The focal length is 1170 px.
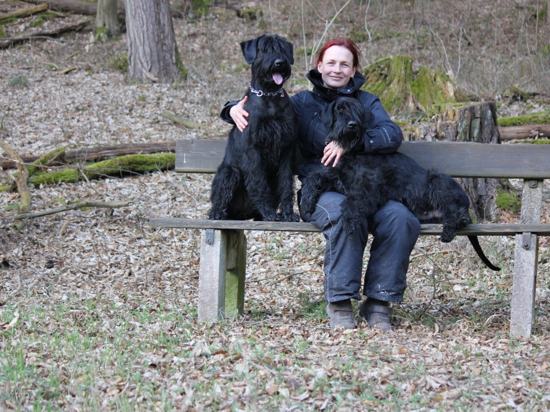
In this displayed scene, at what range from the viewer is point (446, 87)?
15555 millimetres

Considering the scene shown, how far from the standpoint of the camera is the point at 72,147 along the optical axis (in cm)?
1583

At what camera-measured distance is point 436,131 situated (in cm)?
1084

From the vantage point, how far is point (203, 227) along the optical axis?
756 cm

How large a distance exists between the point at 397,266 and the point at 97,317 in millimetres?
2396

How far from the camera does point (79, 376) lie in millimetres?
5874

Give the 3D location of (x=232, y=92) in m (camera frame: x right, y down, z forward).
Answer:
(-0.75, -1.99, 20.46)

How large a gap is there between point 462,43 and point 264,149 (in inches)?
740

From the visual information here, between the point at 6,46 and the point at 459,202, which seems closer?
the point at 459,202

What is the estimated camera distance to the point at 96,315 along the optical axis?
27.6 feet

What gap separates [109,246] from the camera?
38.2 ft

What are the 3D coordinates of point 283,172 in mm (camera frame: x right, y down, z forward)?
(59, -226, 7894)

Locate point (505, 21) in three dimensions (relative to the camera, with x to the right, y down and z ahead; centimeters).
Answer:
(534, -427, 2709)

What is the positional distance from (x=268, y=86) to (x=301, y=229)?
0.95 meters

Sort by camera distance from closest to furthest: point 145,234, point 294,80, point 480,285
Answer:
point 480,285
point 145,234
point 294,80

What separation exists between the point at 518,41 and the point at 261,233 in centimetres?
1130

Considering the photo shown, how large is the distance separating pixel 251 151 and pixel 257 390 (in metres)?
2.54

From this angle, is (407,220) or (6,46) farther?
(6,46)

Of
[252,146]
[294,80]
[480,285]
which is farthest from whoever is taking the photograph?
[294,80]

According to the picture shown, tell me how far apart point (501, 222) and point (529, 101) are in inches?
281

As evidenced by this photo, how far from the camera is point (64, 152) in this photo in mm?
14829

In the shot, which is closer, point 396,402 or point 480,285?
point 396,402

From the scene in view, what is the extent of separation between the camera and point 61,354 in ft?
21.6
